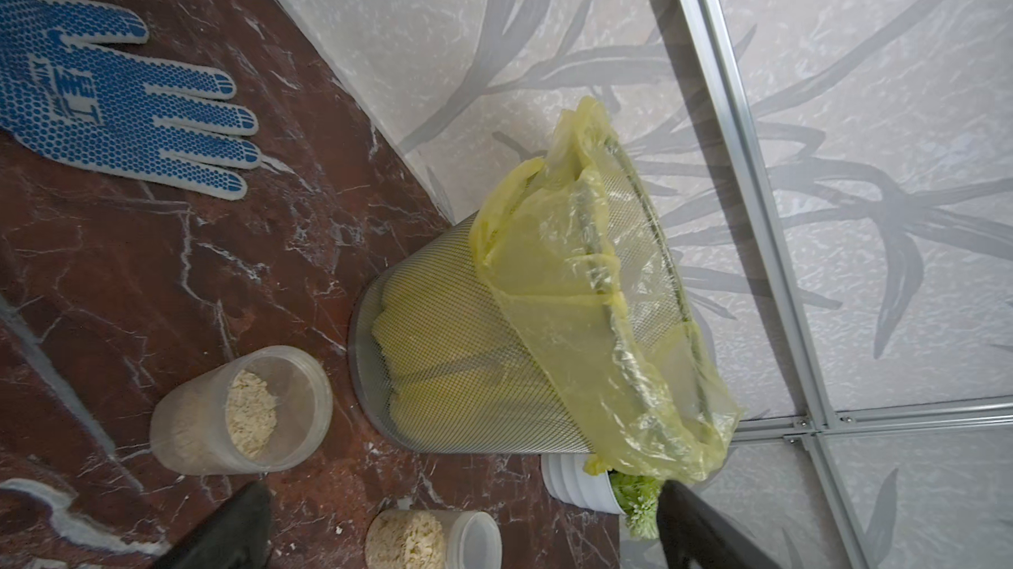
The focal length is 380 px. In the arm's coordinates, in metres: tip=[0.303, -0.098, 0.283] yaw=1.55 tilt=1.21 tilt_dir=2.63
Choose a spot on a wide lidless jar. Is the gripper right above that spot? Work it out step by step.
Wide lidless jar: at (241, 411)
Spot straight below the gripper: (138, 510)
Offset right in the picture ≈ 0.023 m
Offset up in the picture ≈ 0.053 m
Picture right, in the arm's axes = (cos(yaw), sin(yaw)) = (cos(1.55), sin(1.55)) = (0.021, 1.000)
Picture up, in the arm's axes = (-sin(yaw), cos(yaw)) = (-1.000, 0.021)
Move = offset right * picture right + offset up * picture up = 0.023 * (0.021, 1.000) + 0.053 * (-1.000, 0.021) = (-0.053, 0.024) m
Target = tip + move = (0.303, -0.098) + (-0.053, 0.024) = (0.250, -0.074) m
Distance to move = sqrt((-0.053)^2 + 0.024^2) = 0.058 m
Lined up (within 0.02 m)? 0.058 >= 0.02, so no
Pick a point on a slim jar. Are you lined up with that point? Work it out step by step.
Slim jar: at (435, 543)
Spot straight below the gripper: (138, 510)
Offset right in the picture ≈ 0.189 m
Offset up in the picture ≈ -0.023 m
Picture right, in the arm's axes = (cos(yaw), sin(yaw)) = (cos(1.55), sin(1.55)) = (0.021, 1.000)
Picture up, in the arm's axes = (-sin(yaw), cos(yaw)) = (-1.000, 0.021)
Move = offset right * picture right + offset up * picture up = 0.189 * (0.021, 1.000) + (-0.023) * (-1.000, 0.021) = (0.027, 0.189) m
Target = tip + move = (0.303, -0.098) + (0.027, 0.189) = (0.330, 0.091) m
Distance to move = sqrt(0.027^2 + 0.189^2) = 0.191 m
Lined up (within 0.02 m)? 0.191 >= 0.02, so no
